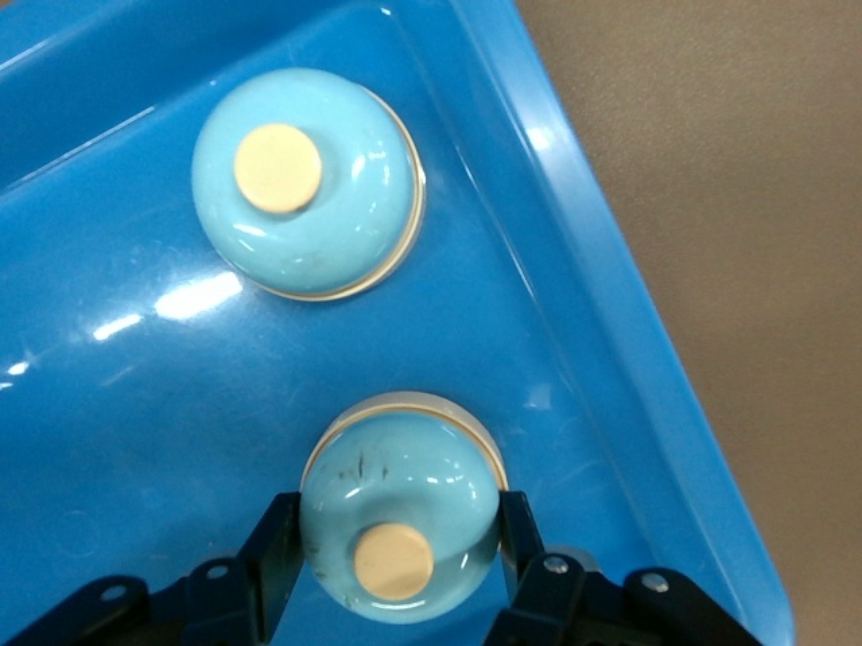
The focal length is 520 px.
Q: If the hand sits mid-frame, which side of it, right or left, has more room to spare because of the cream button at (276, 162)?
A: right
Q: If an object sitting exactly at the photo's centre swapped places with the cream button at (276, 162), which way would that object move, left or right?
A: left
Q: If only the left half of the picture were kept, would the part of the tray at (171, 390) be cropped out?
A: no
